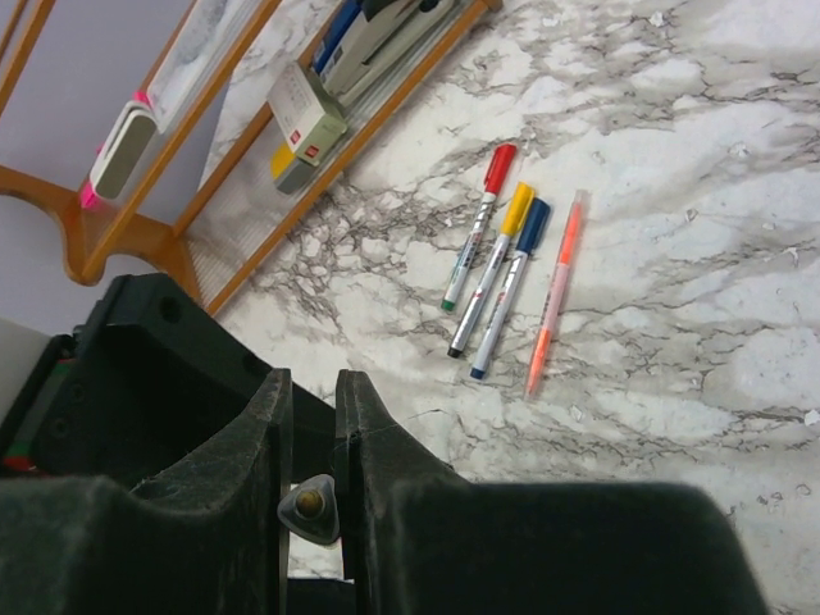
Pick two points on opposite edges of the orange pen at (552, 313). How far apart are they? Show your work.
True span: about 15.1 cm
Edges: (531, 396), (584, 191)
Span in the image = sqrt((584 - 531)^2 + (396 - 191)^2) = 212 px
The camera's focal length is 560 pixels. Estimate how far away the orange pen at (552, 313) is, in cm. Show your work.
Distance from the camera = focal length * true span / span in the image = 560 * 15.1 / 212 = 39.9 cm
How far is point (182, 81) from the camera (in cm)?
54.8
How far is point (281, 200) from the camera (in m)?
0.648
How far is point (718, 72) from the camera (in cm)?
35.3
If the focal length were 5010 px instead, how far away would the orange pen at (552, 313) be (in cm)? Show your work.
Distance from the camera = focal length * true span / span in the image = 5010 * 15.1 / 212 = 356.8 cm
